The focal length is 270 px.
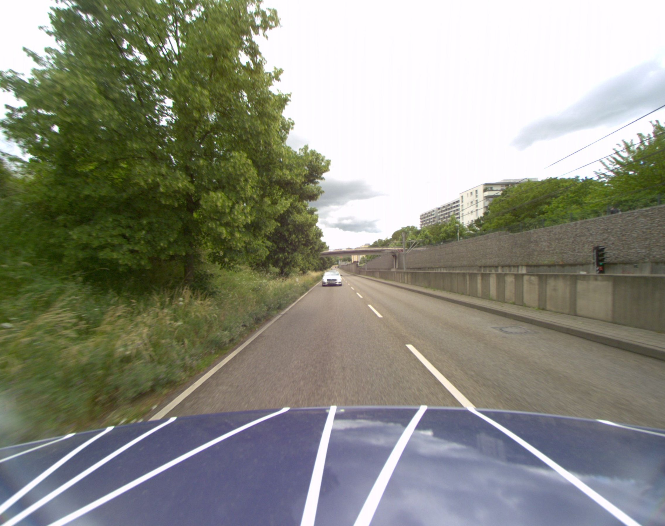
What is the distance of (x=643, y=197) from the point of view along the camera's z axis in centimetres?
2266

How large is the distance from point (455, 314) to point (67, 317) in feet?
33.0

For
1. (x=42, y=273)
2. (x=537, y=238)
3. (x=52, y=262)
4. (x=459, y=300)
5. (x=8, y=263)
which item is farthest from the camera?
(x=537, y=238)

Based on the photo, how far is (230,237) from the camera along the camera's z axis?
20.7ft

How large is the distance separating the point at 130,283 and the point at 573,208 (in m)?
42.8

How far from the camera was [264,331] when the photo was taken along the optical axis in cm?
751

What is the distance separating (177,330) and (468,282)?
11.0 meters

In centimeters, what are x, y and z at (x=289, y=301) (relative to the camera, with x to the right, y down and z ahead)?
(-188, 172, 1171)

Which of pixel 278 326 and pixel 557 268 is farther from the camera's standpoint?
pixel 557 268

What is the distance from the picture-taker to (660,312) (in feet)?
15.3

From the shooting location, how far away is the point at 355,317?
30.1ft

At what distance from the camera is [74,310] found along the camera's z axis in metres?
5.27

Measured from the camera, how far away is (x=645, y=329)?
489cm

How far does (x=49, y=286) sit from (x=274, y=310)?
249 inches

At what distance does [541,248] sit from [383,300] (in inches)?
576

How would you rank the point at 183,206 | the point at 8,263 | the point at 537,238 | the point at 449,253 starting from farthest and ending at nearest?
the point at 449,253 > the point at 537,238 > the point at 183,206 > the point at 8,263

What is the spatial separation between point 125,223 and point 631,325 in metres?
11.3

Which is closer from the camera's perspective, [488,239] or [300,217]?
[300,217]

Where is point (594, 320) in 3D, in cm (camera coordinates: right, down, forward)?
(590, 131, 592)

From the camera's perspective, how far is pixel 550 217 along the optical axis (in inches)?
1349

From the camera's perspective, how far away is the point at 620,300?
17.5 ft

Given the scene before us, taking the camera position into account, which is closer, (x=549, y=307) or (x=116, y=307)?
(x=116, y=307)

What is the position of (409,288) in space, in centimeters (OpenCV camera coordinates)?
(540, 180, 1870)
